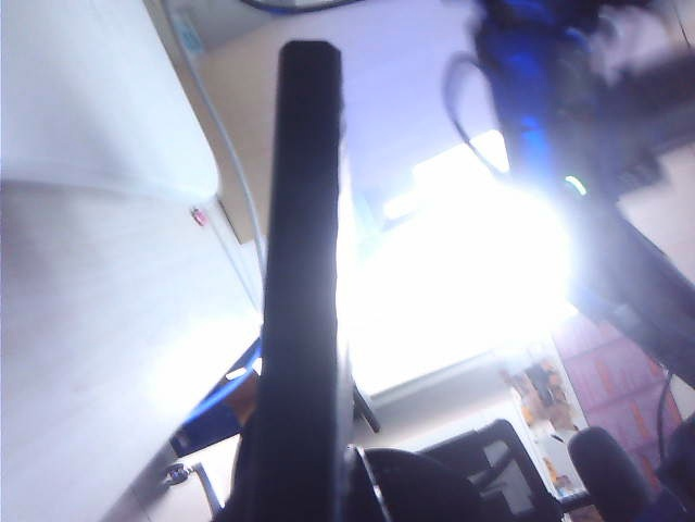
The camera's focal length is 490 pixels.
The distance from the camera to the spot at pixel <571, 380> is 191.3 centimetres.
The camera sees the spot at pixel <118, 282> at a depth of 31.4 centimetres.
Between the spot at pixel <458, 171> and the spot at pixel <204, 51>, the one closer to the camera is the spot at pixel <204, 51>.
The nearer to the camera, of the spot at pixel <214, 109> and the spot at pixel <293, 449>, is the spot at pixel <293, 449>.
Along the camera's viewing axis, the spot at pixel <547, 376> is 192.7 centimetres out.
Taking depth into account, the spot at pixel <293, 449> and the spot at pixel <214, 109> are 53.8 centimetres apart.
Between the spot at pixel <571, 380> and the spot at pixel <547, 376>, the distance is 8.8 centimetres.
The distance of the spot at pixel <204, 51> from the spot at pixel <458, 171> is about 32.9 centimetres.
